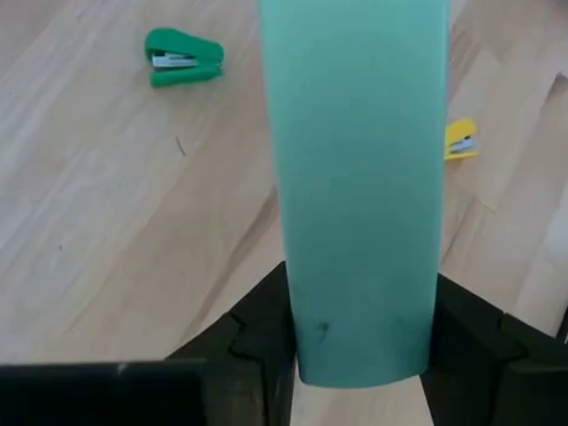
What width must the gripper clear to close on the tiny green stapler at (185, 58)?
2.4 cm.

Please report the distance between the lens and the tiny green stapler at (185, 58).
20.7 cm.

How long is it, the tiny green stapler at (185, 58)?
3.9 cm.

